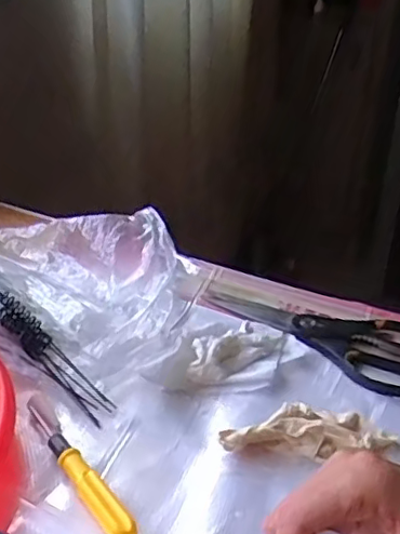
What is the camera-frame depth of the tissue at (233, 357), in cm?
54.0
